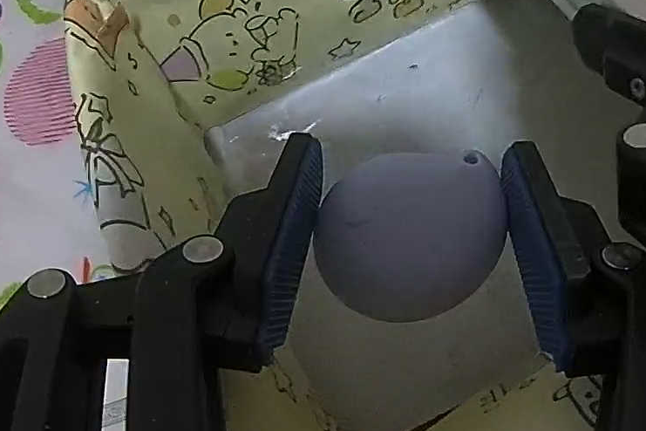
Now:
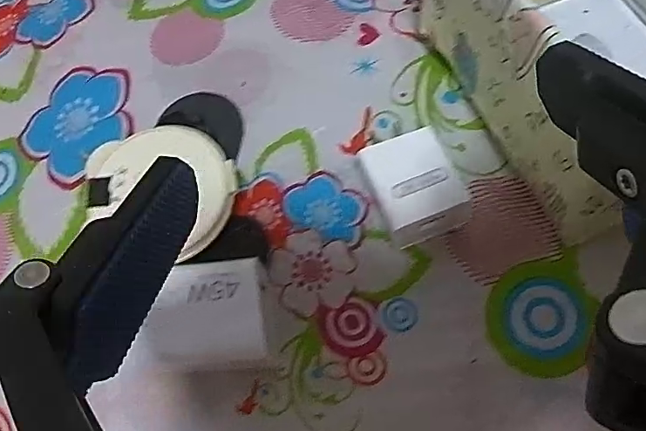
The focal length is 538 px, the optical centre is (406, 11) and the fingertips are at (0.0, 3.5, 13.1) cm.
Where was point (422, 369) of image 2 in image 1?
out of view
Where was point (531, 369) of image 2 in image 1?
out of view
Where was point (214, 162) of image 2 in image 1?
out of view
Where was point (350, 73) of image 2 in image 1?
[75, 195]
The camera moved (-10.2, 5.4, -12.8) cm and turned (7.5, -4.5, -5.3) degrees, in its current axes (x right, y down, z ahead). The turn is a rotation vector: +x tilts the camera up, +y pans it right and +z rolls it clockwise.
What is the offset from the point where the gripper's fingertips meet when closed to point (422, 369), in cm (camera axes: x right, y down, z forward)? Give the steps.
Same point in image 1: out of view, so can't triangulate
Depth ≈ 18.9 cm
Right of the camera ≈ 0.7 cm
Down from the camera ≈ 15.0 cm
Offset = (right, down, depth) - fingertips = (0.7, 15.0, 18.9) - (0.0, 3.5, 13.1) = (0.7, 11.5, 5.8) cm
Between the fingers? no
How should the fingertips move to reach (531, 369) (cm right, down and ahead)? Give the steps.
Same point in image 1: out of view, so can't triangulate
Depth ≈ 18.6 cm
Right of the camera ≈ 5.3 cm
Down from the camera ≈ 15.1 cm
Offset = (right, down, depth) - fingertips = (5.3, 15.1, 18.6) - (0.0, 3.5, 13.1) = (5.3, 11.6, 5.5) cm
Between the fingers? no
